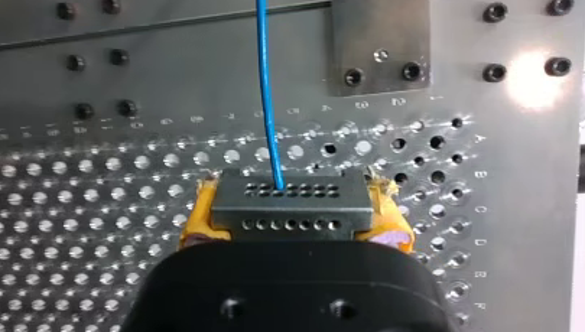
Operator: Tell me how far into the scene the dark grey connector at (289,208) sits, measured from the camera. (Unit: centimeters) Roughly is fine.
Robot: 11 centimeters.
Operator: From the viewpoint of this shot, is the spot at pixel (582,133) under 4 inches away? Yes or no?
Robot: No.
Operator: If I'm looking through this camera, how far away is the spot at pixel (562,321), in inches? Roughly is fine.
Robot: 10 inches.
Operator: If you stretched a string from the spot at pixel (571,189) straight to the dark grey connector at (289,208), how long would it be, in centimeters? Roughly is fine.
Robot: 20 centimeters.
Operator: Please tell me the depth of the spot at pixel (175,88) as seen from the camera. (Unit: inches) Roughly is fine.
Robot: 10 inches.
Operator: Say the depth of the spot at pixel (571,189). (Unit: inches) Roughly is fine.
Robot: 9 inches.
